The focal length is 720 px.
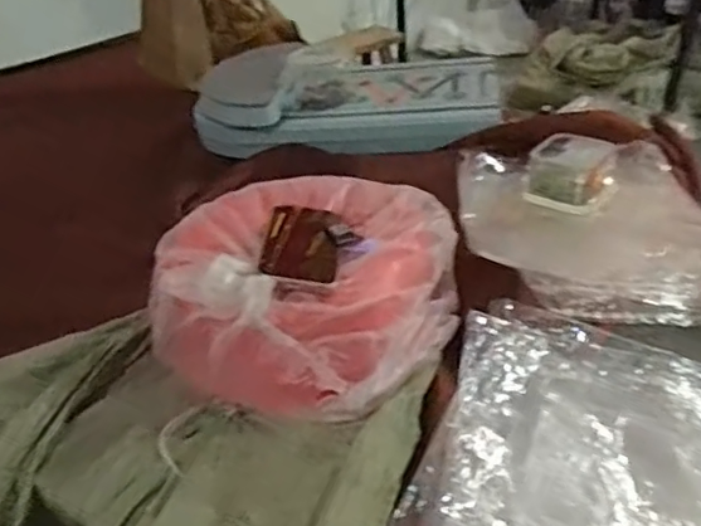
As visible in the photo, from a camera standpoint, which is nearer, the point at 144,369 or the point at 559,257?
the point at 144,369

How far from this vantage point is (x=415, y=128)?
1139 millimetres

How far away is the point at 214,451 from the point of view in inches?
25.56

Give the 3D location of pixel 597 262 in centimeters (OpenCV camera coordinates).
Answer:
(28.4, 0.0, 85.1)

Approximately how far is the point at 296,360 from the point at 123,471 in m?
0.195

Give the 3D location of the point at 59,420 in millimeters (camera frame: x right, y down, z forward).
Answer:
(-283, 153, 677)

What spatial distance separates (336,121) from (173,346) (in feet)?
1.859

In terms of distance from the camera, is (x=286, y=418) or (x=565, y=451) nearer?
(x=565, y=451)

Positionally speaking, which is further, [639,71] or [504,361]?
[639,71]

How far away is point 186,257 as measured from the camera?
667mm

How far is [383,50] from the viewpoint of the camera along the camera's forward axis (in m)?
2.205

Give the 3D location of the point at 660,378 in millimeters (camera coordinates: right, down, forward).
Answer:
(273, 102, 650)

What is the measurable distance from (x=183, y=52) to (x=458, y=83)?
50.8cm

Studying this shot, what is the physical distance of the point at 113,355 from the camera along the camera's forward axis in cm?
74.9

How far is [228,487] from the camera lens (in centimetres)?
61.8

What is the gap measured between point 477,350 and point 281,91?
0.638m

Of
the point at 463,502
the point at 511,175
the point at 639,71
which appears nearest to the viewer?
the point at 463,502

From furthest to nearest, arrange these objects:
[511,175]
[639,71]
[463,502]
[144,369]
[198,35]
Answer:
1. [639,71]
2. [198,35]
3. [511,175]
4. [144,369]
5. [463,502]

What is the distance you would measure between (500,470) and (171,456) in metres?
0.288

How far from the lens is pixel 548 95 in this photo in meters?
2.459

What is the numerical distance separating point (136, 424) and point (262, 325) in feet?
0.642

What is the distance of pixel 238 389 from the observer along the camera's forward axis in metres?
0.647

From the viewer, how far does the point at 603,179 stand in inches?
38.91
